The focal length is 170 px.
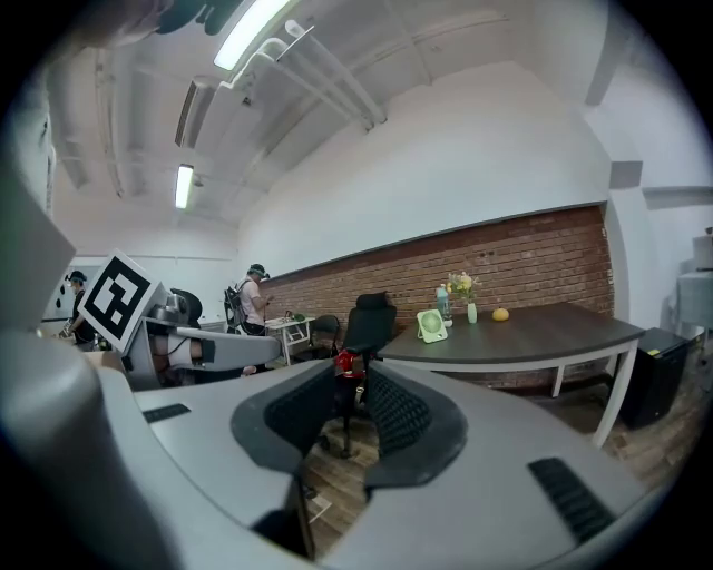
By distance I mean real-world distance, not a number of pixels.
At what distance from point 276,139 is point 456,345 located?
2931 millimetres

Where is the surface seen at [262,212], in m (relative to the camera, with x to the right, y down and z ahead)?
(-1.798, -1.356, 2.967)

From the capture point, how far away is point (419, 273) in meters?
1.42

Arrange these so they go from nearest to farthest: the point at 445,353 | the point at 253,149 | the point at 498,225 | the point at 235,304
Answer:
the point at 445,353, the point at 498,225, the point at 235,304, the point at 253,149

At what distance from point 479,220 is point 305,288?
2153mm

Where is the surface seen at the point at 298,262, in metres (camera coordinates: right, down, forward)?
(-0.756, -0.250, 2.235)

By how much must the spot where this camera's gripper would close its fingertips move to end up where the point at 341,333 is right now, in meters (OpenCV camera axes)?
(-0.133, 0.584, 1.849)

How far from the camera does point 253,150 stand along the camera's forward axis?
1.91 m

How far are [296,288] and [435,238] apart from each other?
6.582 feet

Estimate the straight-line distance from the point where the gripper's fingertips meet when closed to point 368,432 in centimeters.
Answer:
141.4

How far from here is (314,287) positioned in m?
2.24

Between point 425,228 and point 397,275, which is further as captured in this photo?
point 397,275

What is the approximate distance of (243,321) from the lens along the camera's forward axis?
5.619 feet

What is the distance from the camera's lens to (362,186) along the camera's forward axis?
62.14 inches

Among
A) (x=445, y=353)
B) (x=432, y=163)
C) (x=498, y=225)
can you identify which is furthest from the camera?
(x=432, y=163)

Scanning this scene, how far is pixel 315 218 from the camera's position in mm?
2001

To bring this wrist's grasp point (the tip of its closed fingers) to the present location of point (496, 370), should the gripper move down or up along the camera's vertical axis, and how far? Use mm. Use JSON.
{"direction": "down", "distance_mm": 276}

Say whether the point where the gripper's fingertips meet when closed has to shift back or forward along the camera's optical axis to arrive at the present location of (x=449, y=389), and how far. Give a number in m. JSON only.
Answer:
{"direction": "back", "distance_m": 0.039}

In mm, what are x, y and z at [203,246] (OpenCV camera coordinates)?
(-3474, -784, 3102)

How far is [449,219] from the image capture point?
1.13m

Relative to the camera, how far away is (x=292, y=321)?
2.02 m

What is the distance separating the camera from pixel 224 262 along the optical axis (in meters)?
3.49

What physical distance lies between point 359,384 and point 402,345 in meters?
0.42

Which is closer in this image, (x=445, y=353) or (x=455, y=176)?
(x=445, y=353)

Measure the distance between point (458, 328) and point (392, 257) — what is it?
887mm

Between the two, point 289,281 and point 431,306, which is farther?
point 289,281

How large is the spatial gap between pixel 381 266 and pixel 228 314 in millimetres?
1863
